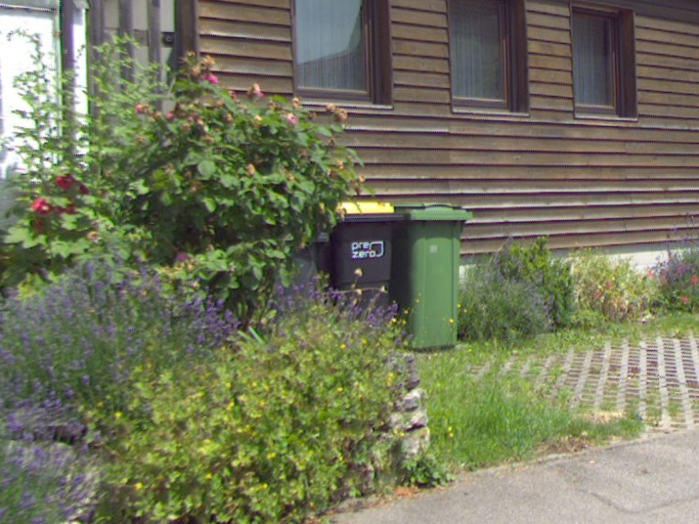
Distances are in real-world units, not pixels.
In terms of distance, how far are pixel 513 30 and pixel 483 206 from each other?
5.34ft

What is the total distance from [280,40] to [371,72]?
898mm

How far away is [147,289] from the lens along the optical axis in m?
4.21

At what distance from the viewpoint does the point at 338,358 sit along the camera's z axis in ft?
19.6

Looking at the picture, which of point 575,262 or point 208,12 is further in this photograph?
point 575,262

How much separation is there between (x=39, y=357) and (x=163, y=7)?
4464 mm

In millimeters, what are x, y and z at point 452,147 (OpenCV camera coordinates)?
(882, -937, 8214)

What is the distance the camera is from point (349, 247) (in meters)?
6.91

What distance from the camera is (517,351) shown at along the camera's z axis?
746 centimetres

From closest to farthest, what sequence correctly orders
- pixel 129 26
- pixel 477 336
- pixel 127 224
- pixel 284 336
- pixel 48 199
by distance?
pixel 284 336
pixel 127 224
pixel 48 199
pixel 129 26
pixel 477 336

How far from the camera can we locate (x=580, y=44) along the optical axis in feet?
31.5

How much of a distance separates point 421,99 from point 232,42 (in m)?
1.64

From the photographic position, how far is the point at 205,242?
4677 millimetres

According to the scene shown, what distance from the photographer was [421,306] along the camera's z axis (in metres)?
7.28

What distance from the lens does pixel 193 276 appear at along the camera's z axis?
434 centimetres

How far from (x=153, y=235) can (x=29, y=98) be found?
1914 millimetres

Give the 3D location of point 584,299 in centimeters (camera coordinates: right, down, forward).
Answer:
(211, 33, 856)

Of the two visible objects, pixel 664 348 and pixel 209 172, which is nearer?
pixel 209 172

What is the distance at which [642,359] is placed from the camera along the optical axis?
7.28 metres

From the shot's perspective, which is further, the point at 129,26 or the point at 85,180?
the point at 129,26

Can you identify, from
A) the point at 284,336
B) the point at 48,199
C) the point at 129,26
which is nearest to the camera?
the point at 284,336

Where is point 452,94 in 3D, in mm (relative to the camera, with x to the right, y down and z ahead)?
(881, -1374, 8230)

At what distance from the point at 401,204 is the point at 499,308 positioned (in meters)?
1.11
